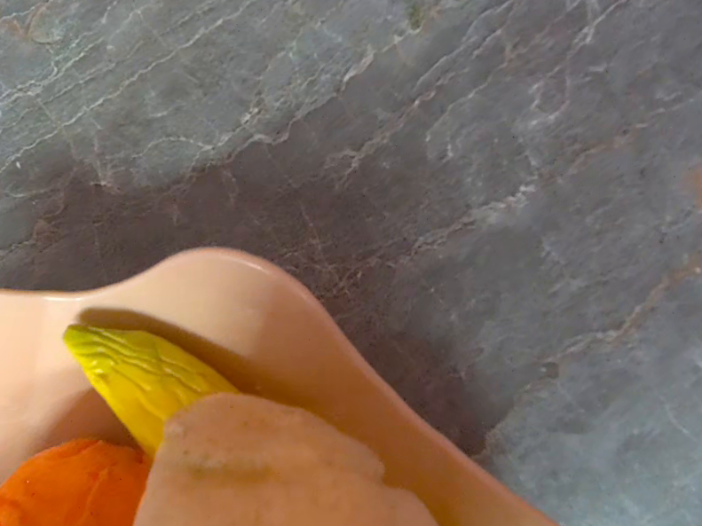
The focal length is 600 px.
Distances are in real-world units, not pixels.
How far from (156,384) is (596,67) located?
156 millimetres

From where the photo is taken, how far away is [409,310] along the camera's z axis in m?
0.191

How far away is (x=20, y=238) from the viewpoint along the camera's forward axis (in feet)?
0.662

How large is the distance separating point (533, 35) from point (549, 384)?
0.101m

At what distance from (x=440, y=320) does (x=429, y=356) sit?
0.036 ft

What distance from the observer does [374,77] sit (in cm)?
19.8

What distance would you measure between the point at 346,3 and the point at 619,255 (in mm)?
113

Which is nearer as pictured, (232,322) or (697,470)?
(232,322)

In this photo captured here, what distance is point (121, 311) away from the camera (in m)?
0.143

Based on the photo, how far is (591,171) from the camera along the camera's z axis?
19.1 cm

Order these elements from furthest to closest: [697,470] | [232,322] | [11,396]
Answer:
[697,470] > [11,396] > [232,322]

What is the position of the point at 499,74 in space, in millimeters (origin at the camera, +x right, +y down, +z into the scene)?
(45, -56, 195)

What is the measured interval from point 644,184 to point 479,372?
7.1 centimetres

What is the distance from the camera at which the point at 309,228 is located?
0.195 metres

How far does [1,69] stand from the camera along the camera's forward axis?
0.207 meters

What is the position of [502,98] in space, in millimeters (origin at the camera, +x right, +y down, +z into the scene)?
(46, -48, 195)

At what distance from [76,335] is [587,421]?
14.5 cm

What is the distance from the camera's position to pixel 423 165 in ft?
0.639

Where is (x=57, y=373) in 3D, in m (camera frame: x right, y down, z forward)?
(-0.081, 0.028, 0.155)

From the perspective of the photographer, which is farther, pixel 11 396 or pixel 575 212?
pixel 575 212

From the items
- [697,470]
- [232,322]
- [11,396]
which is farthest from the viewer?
[697,470]

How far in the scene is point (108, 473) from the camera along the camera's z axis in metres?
0.143
